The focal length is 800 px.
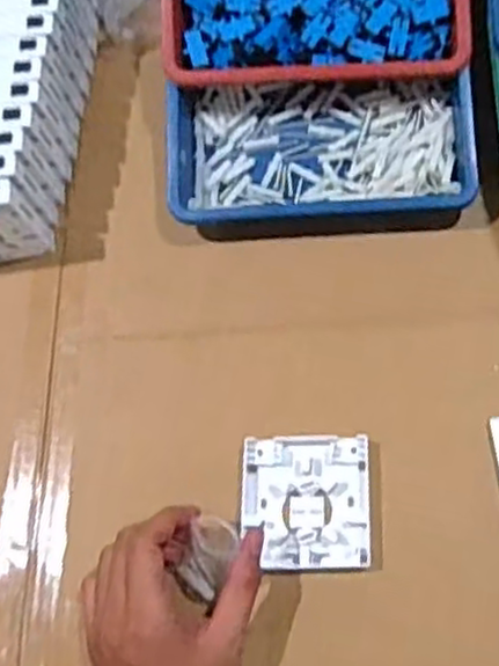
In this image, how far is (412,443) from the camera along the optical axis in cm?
55.4

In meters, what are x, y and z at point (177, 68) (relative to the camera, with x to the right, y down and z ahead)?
(-0.054, -0.203, 0.610)

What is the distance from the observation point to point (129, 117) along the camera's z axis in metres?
0.692

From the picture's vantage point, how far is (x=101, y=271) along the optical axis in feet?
2.106

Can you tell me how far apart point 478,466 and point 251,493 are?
157mm

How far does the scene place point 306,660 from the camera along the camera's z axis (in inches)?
20.68

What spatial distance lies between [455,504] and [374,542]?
0.199ft

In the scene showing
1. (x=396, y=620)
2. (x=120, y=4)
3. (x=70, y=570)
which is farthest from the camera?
(x=120, y=4)

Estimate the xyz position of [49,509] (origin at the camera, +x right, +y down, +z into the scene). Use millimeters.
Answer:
(-137, 121, 590)

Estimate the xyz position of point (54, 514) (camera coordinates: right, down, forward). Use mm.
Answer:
(-132, 125, 589)

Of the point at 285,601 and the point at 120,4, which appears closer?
the point at 285,601

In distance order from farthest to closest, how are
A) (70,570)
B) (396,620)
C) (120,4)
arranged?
(120,4), (70,570), (396,620)

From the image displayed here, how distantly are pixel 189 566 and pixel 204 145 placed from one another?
320 millimetres

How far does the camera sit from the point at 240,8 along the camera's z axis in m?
0.605

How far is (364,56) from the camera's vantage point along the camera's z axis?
598mm

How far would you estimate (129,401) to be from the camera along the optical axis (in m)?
0.605

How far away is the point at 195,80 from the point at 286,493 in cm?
31.8

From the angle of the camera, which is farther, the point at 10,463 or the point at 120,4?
the point at 120,4

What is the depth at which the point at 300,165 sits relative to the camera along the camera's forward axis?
63.1 centimetres

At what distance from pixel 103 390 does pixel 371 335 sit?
0.662 feet

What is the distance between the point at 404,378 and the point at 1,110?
1.164 ft

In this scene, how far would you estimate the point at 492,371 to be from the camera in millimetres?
559
